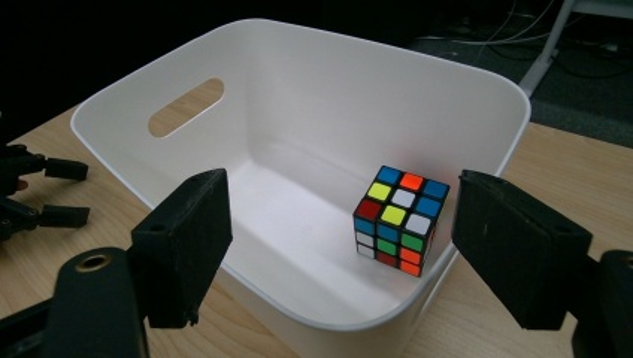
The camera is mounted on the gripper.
From the image, the width of the multicoloured puzzle cube is estimated at 0.056 m.
Judging by eye, the white bin is 0.295 m from the camera.
Along the camera's viewing axis, the multicoloured puzzle cube is 0.239 m out.
